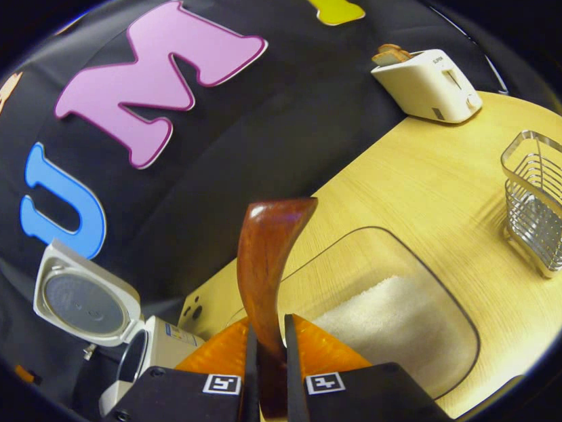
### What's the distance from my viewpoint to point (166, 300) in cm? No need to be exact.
57 cm

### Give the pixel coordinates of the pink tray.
I can't tell, because I don't see any pink tray.

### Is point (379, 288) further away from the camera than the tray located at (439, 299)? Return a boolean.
true

